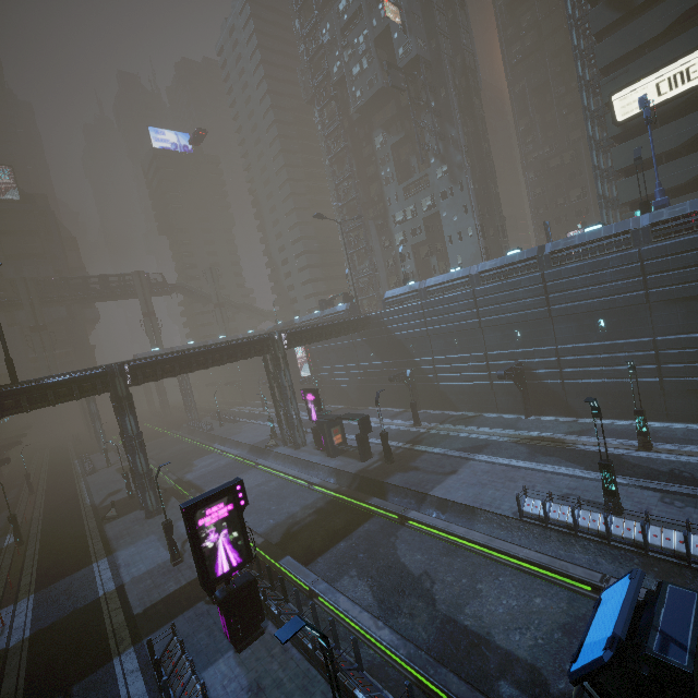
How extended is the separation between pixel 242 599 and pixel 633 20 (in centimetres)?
5022

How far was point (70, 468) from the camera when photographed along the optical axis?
49.0m

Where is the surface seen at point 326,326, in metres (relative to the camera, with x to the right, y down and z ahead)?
(-2.44, -2.44, 38.12)

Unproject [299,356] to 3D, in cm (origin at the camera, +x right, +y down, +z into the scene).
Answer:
(-808, 115, 5681)

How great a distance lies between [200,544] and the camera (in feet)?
41.7

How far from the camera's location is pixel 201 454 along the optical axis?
150ft

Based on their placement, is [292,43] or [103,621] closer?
[103,621]

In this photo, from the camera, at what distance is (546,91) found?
196 ft

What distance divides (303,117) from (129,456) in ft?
253

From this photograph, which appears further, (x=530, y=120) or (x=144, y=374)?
(x=530, y=120)

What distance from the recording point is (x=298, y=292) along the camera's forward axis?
3073 inches

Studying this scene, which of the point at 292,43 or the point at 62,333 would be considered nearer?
the point at 62,333

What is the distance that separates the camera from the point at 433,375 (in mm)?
37375

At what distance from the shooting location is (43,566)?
75.3ft

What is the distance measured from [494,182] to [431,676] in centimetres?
5509

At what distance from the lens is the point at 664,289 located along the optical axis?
22391 mm

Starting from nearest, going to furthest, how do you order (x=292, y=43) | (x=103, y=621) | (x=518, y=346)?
1. (x=103, y=621)
2. (x=518, y=346)
3. (x=292, y=43)

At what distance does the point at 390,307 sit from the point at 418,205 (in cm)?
1938

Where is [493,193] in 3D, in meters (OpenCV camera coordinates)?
(20.53, -22.08, 49.59)

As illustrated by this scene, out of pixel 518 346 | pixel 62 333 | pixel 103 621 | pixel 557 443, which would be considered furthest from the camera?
pixel 62 333

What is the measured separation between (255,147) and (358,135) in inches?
1324

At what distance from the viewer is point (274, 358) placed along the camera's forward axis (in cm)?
3491

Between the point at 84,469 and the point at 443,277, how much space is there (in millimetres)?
47853
